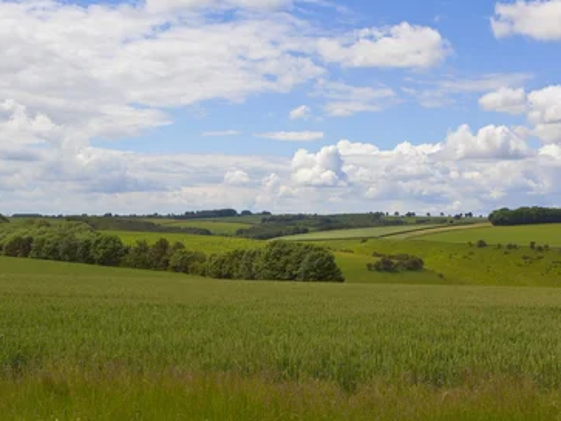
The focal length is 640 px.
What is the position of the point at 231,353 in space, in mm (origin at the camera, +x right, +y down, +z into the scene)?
(-1055, 3058, 13567)

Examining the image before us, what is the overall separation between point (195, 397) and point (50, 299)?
22.7 metres

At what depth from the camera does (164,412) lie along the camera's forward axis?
25.6ft

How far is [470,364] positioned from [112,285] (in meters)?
38.2

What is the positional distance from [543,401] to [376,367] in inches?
176

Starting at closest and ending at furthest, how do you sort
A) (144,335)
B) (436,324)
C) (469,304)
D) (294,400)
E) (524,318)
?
(294,400) → (144,335) → (436,324) → (524,318) → (469,304)

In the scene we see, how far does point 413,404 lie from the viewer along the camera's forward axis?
8.27m

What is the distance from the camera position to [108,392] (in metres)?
8.55

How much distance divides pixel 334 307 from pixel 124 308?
9.92 metres

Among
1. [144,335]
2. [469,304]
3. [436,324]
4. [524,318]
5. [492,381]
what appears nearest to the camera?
[492,381]

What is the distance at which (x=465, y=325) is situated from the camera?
68.8ft

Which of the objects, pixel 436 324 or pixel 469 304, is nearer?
pixel 436 324

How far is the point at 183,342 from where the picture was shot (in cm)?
1482

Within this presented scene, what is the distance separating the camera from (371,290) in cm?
5247

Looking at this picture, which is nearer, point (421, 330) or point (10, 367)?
point (10, 367)

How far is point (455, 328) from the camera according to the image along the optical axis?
19832 mm

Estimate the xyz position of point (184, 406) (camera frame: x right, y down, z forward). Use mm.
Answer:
(-1208, 2470, 8020)

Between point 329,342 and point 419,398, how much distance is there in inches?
259

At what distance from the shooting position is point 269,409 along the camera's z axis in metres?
7.95

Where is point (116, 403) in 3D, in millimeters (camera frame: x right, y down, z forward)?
(-2081, 2450, 8081)

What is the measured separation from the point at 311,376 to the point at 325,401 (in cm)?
382

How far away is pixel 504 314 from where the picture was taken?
2716cm

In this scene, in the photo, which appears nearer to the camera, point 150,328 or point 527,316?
point 150,328
